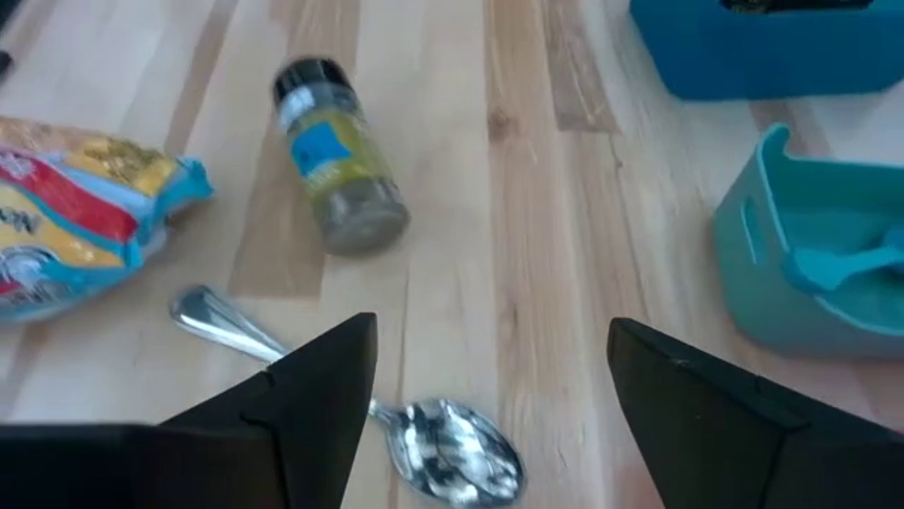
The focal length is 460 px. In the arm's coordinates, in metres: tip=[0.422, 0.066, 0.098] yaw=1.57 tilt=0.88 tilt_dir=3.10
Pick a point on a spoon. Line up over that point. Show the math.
Spoon: at (456, 460)
Going straight down, the gripper lands at: (468, 412)
Offset right in the picture ≈ -0.005 m
Offset up in the picture ≈ -0.018 m
Picture right, in the arm's axes = (cos(yaw), sin(yaw)) = (cos(1.57), sin(1.57)) = (0.001, 1.000)
Picture up, in the arm's axes = (-sin(yaw), cos(yaw)) = (-1.000, 0.001)
Move = offset right * picture right + offset up * picture up = -0.005 * (0.001, 1.000) + (-0.018) * (-1.000, 0.001) = (0.018, -0.005) m
Target = tip + move = (0.422, 0.066) + (0.018, -0.005) = (0.440, 0.061) m
Length of the move = sqrt(0.018^2 + (-0.005)^2) = 0.019 m
Lined up before moving (within 0.02 m)? 0.019 < 0.02, so yes
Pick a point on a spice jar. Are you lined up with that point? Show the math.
Spice jar: at (362, 217)
Going straight down, the gripper lands at: (468, 412)
Offset right in the picture ≈ -0.048 m
Offset up in the picture ≈ 0.079 m
Picture right, in the arm's axes = (cos(yaw), sin(yaw)) = (cos(1.57), sin(1.57)) = (0.001, 1.000)
Picture up, in the arm's axes = (-sin(yaw), cos(yaw)) = (-1.000, 0.001)
Move = offset right * picture right + offset up * picture up = -0.048 * (0.001, 1.000) + 0.079 * (-1.000, 0.001) = (-0.079, -0.048) m
Target = tip + move = (0.422, 0.066) + (-0.079, -0.048) = (0.343, 0.018) m
Length of the move = sqrt((-0.079)^2 + (-0.048)^2) = 0.092 m
Lined up (within 0.02 m)? 0.092 >= 0.02, so no
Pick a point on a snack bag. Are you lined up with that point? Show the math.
Snack bag: at (92, 191)
Going straight down, the gripper lands at: (468, 412)
Offset right in the picture ≈ -0.165 m
Offset up in the picture ≈ 0.085 m
Picture right, in the arm's axes = (cos(yaw), sin(yaw)) = (cos(1.57), sin(1.57)) = (0.001, 1.000)
Picture up, in the arm's axes = (-sin(yaw), cos(yaw)) = (-1.000, 0.001)
Move = offset right * picture right + offset up * picture up = -0.165 * (0.001, 1.000) + 0.085 * (-1.000, 0.001) = (-0.085, -0.165) m
Target = tip + move = (0.422, 0.066) + (-0.085, -0.165) = (0.337, -0.099) m
Length of the move = sqrt((-0.085)^2 + (-0.165)^2) = 0.186 m
Lined up (within 0.02 m)? 0.186 >= 0.02, so no
